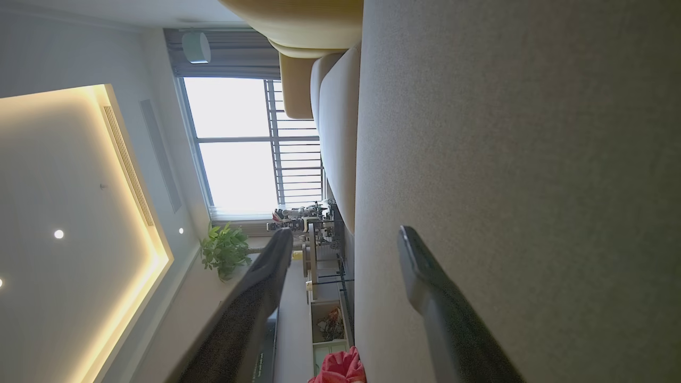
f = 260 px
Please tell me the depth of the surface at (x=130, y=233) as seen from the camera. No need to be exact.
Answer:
Around 2.67 meters.
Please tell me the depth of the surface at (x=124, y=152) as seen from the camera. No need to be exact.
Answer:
Around 2.51 meters.
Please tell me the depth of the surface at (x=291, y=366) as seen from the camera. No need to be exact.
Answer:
Around 2.19 meters.
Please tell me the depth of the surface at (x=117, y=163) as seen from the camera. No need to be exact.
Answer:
Around 2.55 meters.
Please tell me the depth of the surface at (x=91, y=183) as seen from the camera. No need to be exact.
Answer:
Around 2.25 meters.
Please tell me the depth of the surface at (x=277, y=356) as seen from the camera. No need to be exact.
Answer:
Around 2.26 meters.
